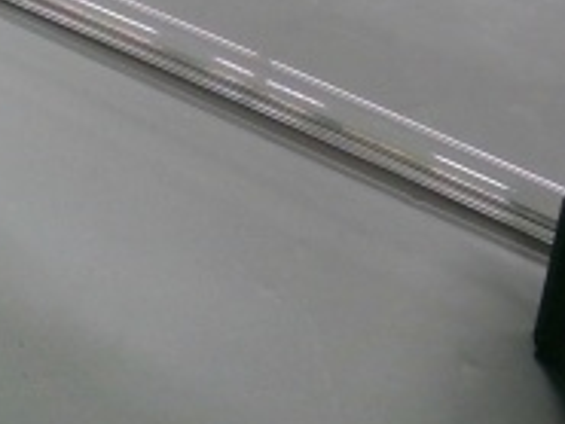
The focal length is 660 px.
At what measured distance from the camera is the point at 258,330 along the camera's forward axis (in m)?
0.139

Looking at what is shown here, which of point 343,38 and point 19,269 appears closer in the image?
point 19,269

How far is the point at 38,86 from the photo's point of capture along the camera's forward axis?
0.151 meters

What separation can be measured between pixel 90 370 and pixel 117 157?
0.048 m

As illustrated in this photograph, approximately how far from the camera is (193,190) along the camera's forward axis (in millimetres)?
148

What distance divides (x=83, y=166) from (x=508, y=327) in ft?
0.317

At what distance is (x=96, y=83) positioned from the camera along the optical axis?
0.505 feet

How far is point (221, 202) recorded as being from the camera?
5.82 inches

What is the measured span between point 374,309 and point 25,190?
0.080 m

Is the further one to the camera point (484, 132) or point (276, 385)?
point (484, 132)

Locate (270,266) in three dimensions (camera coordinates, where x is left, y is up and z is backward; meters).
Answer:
(0.003, -0.012, -0.145)

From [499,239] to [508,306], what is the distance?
1.5 cm

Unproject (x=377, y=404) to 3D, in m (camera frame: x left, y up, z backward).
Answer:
(-0.018, -0.038, -0.138)

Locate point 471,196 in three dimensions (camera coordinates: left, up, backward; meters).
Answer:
(-0.041, 0.004, -0.157)

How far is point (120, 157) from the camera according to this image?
0.148 m

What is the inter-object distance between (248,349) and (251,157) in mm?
43

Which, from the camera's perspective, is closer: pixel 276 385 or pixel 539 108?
pixel 276 385

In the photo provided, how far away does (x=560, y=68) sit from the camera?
0.171 metres

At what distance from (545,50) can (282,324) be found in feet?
0.309

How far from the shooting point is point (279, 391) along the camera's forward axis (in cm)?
13.6

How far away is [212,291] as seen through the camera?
0.461 ft
